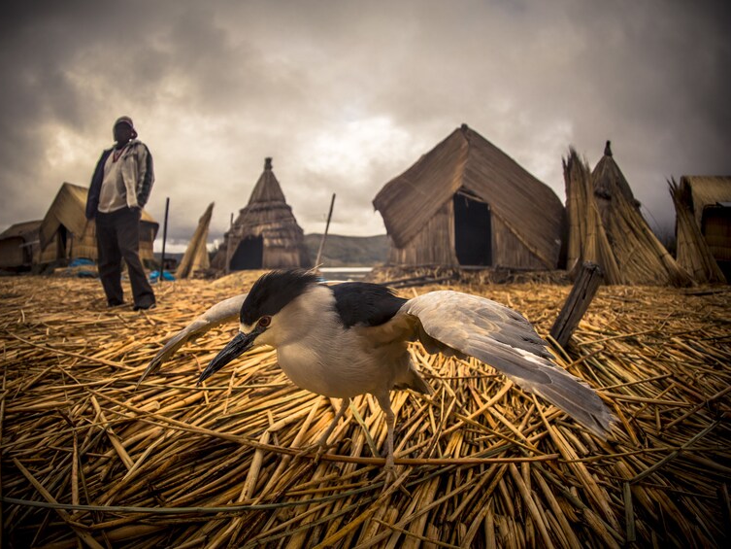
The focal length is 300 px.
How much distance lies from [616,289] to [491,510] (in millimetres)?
5055

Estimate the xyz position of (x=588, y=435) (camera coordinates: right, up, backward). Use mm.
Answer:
(1102, -797, -1492)

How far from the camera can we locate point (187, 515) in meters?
1.11

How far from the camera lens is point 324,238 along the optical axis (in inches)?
292

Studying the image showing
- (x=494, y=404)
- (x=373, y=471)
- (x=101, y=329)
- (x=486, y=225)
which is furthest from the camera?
(x=486, y=225)

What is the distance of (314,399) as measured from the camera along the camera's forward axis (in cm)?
192

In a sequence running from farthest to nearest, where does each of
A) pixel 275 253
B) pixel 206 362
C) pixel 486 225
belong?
pixel 275 253
pixel 486 225
pixel 206 362

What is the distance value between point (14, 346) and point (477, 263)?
10095mm

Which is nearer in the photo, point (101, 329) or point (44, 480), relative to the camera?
point (44, 480)

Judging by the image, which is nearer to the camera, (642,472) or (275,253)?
(642,472)

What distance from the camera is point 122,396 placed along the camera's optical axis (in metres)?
1.81

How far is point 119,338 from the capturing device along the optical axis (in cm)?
261

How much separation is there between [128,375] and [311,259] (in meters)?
12.2

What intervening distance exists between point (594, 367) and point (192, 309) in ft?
13.5

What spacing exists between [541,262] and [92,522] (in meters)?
7.63

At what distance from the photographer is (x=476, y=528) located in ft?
3.48

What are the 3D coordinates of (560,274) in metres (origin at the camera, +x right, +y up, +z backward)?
(4.12, 0.00, -6.39)

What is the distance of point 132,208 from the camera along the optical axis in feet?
12.6

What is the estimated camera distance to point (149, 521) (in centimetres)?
107

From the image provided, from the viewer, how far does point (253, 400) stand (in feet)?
6.08

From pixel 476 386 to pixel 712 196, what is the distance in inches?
445

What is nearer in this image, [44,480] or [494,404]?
[44,480]

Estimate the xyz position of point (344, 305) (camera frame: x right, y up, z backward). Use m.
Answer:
(-0.10, -0.15, -1.41)
